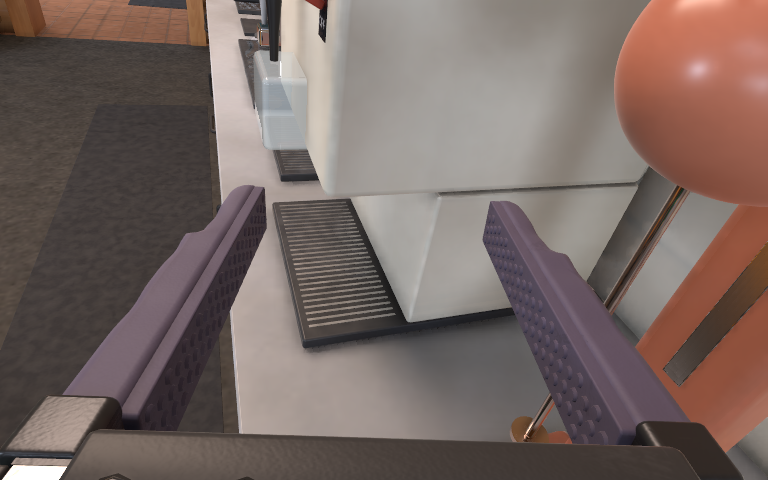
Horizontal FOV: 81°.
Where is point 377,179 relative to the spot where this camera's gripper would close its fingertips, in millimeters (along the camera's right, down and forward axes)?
(-5, -55, 317)

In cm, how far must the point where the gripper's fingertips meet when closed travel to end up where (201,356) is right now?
8.4

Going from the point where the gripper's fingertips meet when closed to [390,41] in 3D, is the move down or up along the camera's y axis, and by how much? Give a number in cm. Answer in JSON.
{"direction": "up", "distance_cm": 16.5}

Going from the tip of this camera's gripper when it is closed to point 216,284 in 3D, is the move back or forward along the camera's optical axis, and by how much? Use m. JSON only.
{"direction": "back", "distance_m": 0.056}

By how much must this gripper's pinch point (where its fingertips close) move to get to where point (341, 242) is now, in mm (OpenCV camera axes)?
(-71, 14, 621)

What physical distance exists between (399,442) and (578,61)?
1.650ft

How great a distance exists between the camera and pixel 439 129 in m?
0.47

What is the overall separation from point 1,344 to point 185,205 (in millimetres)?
985

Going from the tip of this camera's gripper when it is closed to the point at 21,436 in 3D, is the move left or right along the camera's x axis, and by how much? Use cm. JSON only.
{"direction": "left", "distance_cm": 5.0}

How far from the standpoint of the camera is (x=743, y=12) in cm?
12.9

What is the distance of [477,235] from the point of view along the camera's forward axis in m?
0.59

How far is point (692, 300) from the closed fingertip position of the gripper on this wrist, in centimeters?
25.9

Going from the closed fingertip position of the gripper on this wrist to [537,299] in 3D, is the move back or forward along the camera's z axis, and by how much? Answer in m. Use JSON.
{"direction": "back", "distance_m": 0.050}

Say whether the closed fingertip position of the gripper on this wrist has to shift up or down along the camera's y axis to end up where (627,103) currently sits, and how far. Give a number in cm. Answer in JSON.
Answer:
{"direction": "up", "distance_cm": 4.0}

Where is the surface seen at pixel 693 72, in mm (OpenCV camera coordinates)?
(94, -51, 138)

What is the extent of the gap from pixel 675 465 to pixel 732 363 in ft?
0.96

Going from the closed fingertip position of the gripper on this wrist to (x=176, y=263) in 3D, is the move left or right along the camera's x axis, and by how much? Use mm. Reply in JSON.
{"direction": "left", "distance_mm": 49}

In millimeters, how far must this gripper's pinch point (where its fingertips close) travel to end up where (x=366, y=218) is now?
636

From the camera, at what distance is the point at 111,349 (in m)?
0.09

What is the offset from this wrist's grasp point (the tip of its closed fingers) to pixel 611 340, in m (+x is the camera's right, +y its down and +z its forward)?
(0.052, 0.032, -0.069)
